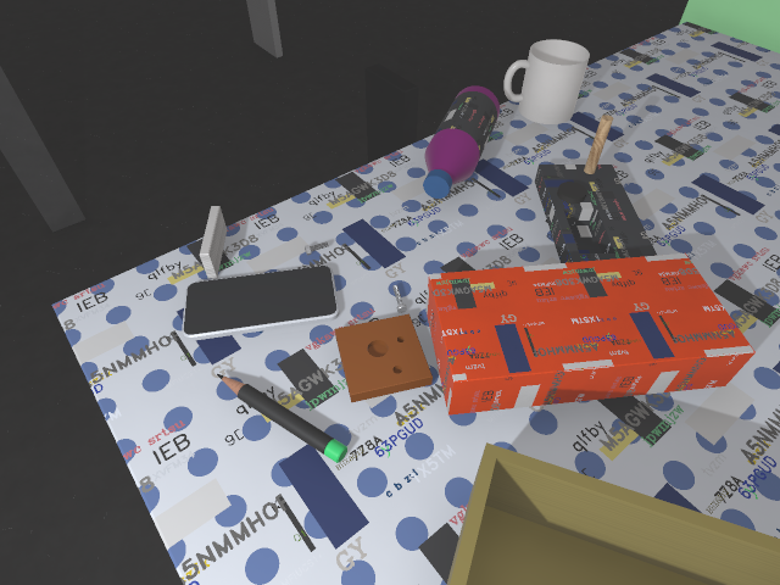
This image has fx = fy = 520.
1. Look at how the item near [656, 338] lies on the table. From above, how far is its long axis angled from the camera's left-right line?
approximately 7 degrees
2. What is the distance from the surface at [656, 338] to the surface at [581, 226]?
approximately 19.7 centimeters
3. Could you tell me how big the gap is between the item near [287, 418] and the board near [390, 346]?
approximately 3.6 centimeters
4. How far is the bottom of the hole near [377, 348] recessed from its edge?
approximately 0.6 centimeters
